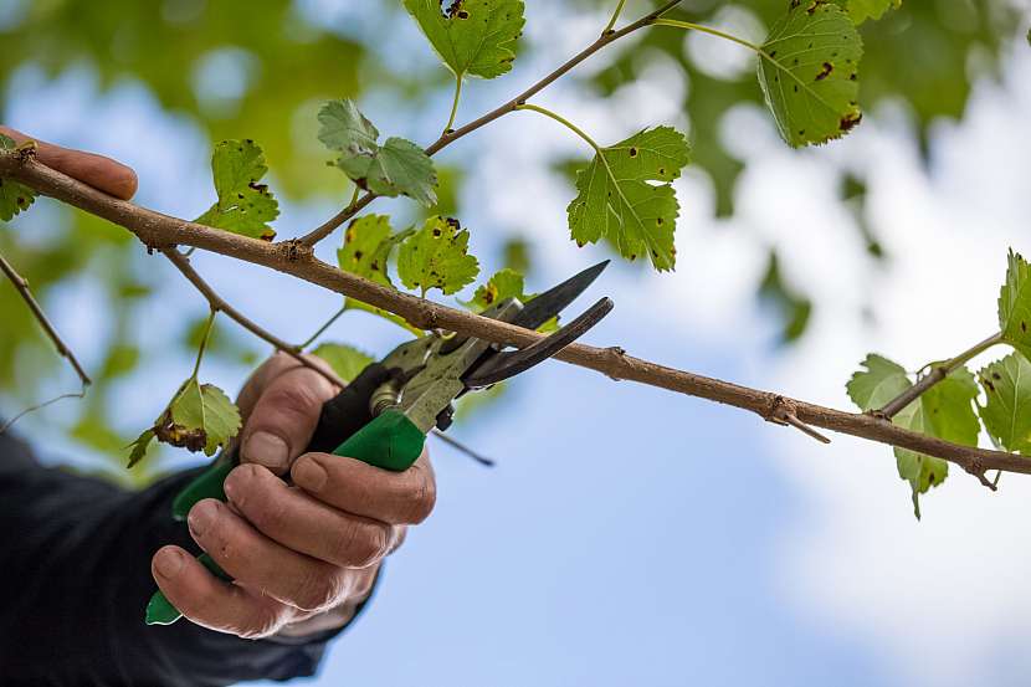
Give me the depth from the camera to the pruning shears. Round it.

roughly 54cm

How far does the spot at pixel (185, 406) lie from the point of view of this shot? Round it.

roughly 51cm

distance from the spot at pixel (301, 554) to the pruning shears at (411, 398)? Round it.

roughly 8cm

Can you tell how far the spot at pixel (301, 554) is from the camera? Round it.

roughly 56cm

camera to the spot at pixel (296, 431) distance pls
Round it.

roughly 60cm

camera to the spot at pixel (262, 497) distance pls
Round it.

roughly 54cm

